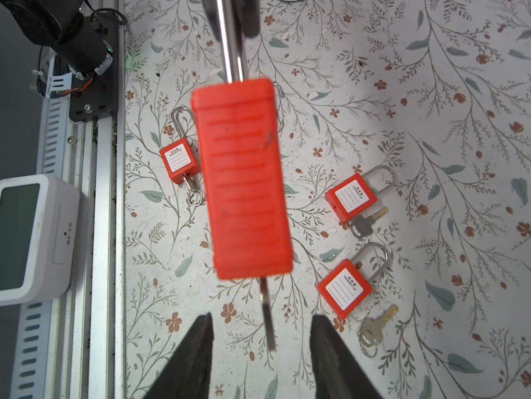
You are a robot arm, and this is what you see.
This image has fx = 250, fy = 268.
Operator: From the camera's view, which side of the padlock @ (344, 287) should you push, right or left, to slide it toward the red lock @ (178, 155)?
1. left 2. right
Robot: 2
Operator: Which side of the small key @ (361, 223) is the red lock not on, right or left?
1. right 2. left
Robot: 1
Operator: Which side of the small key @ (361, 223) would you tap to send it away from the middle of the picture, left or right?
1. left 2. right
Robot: 1
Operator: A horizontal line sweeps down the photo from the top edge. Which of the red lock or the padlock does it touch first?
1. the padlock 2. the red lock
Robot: 2
